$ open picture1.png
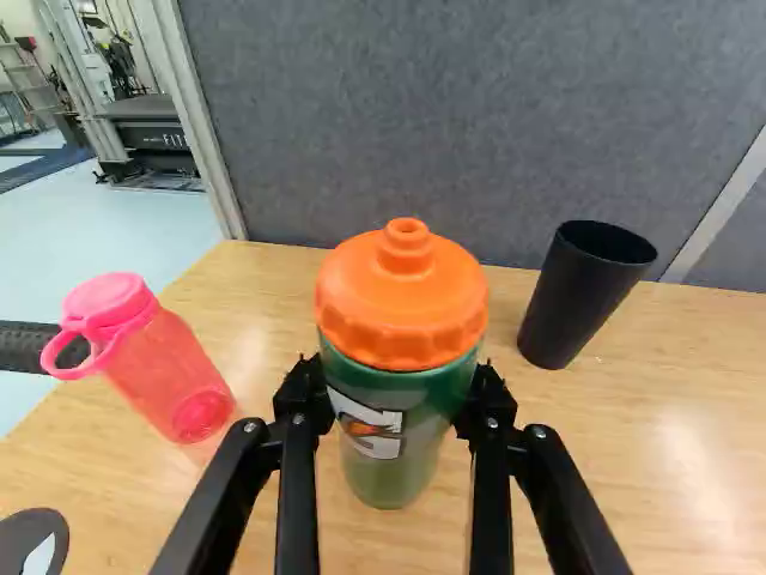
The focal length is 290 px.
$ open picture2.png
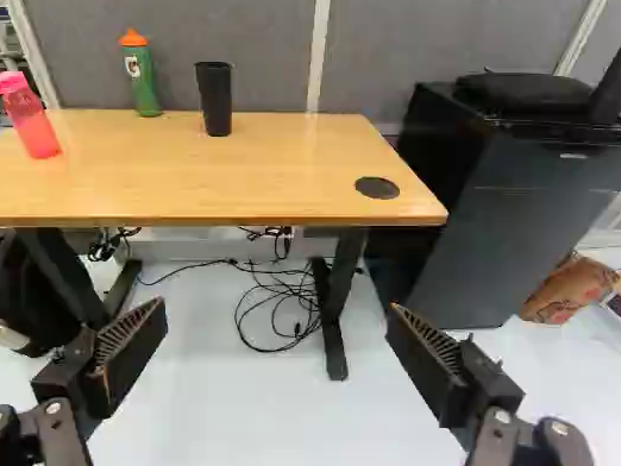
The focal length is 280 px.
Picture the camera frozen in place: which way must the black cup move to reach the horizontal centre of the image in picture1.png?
left
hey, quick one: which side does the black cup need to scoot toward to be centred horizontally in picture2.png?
right
